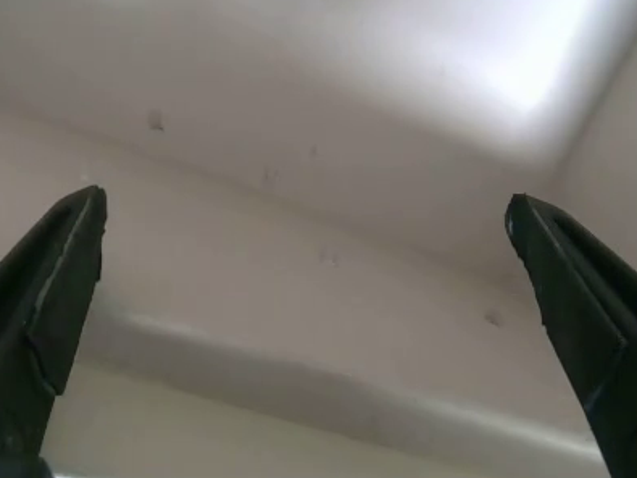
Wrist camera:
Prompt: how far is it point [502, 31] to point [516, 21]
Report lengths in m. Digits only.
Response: 0.007

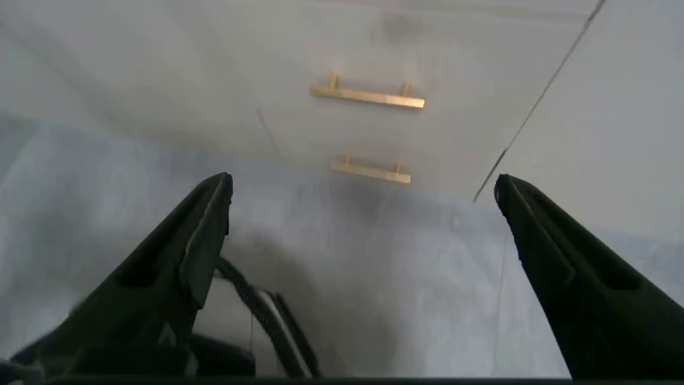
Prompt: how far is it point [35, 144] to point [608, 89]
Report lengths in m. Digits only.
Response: 1.324

